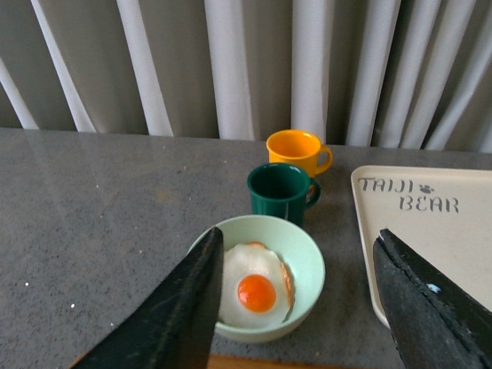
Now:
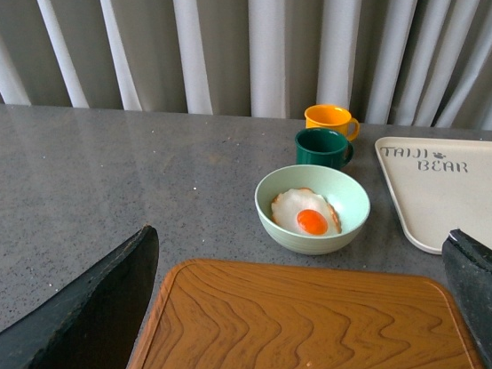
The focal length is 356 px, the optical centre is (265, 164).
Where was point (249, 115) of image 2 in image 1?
[215, 136]
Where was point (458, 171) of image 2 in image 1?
[447, 210]
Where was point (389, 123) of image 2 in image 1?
[372, 145]
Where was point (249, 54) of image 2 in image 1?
[211, 69]
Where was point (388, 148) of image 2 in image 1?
[367, 180]
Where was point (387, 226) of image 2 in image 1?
[354, 291]
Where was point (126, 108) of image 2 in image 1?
[79, 130]
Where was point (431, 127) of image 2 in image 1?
[420, 150]
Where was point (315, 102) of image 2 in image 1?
[289, 122]
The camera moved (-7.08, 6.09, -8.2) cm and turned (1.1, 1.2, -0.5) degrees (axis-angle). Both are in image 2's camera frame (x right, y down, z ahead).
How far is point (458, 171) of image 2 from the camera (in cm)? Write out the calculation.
In image 1: (447, 210)
Lens distortion: small
Corrected for the turn = (447, 210) rotated by (-1.1, -1.2, 0.5) degrees = (438, 218)
Disparity in y = 218 - 171 = 47 px
Pixels from centre = 218 - 164 = 54 px
Depth = (focal length * move down - pixels from centre * move ahead) / disparity = (356 * 6.09 - 54 * (-8.2)) / 47 = (2168.04 - (-442.8)) / 47 = 2610.84 / 47 = 55.5 cm
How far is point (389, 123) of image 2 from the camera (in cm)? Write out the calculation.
In image 1: (372, 145)
Lens distortion: small
Corrected for the turn = (372, 145) rotated by (-1.1, -1.2, 0.5) degrees = (364, 153)
Disparity in y = 153 - 123 = 30 px
Pixels from centre = 153 - 164 = -11 px
Depth = (focal length * move down - pixels from centre * move ahead) / disparity = (356 * 6.09 - (-11) * (-8.2)) / 30 = (2168.04 - 90.2) / 30 = 2077.84 / 30 = 69.3 cm
